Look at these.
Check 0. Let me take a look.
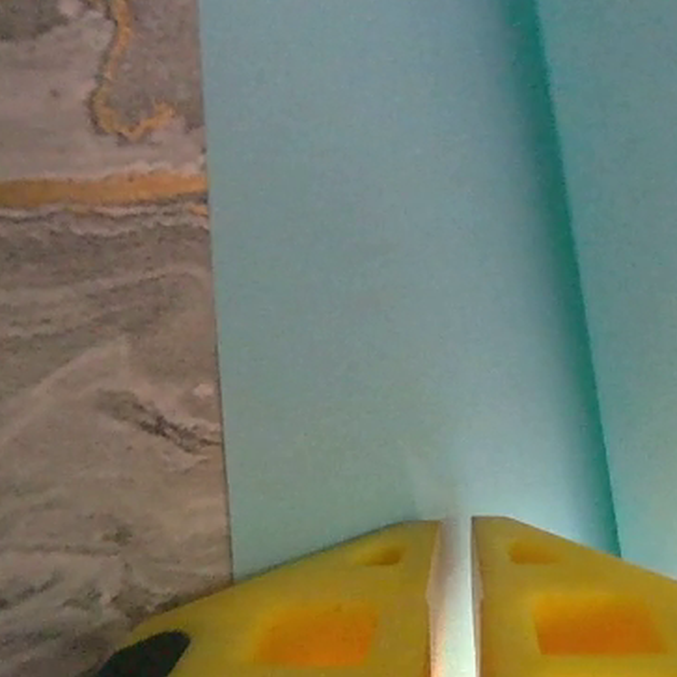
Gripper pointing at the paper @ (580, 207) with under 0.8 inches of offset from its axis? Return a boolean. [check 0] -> False
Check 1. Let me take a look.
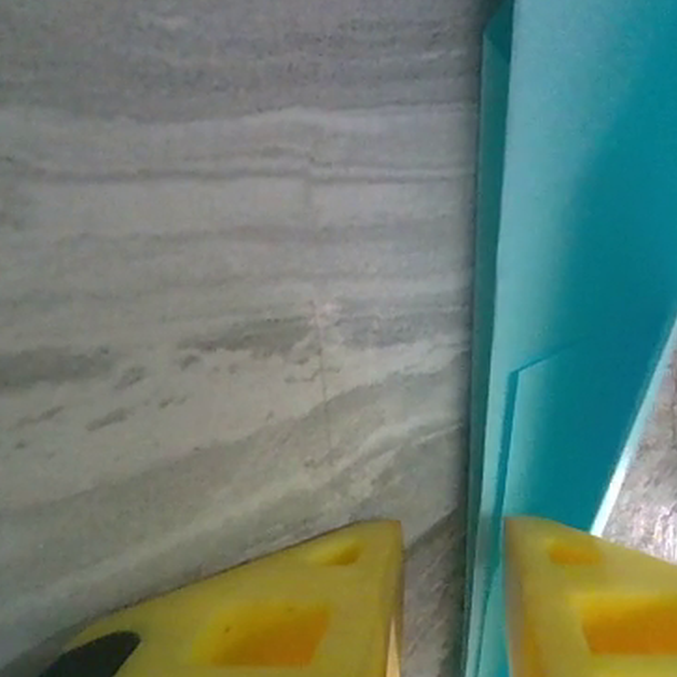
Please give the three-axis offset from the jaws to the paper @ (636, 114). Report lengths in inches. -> Right by 1 inch / up by 2 inches / forward by 1 inch.
